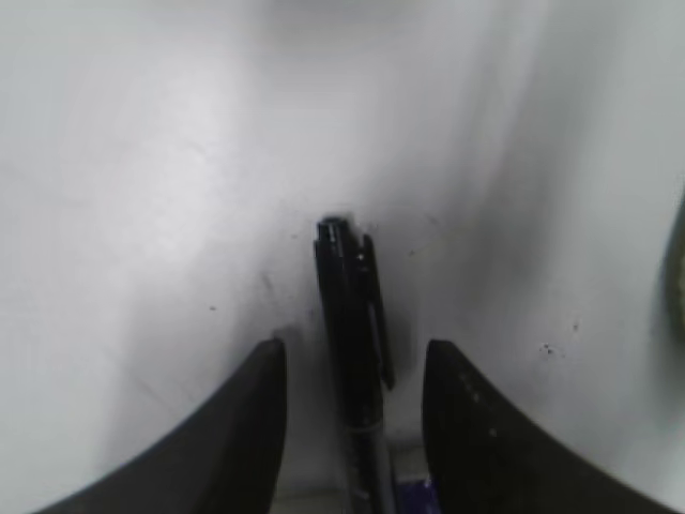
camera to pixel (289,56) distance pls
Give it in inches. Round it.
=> About 5 in.
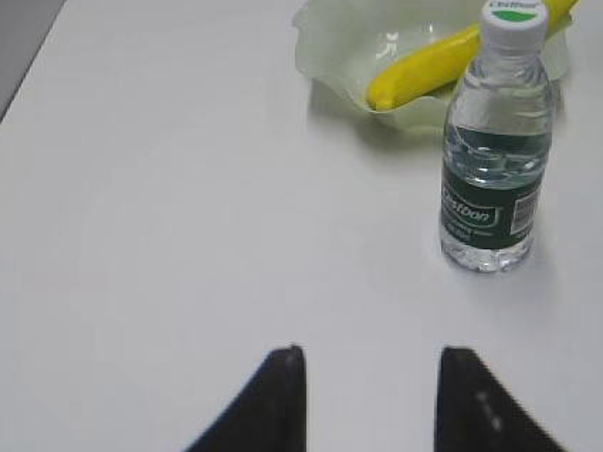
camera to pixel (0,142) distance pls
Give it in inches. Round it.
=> About 22 in.
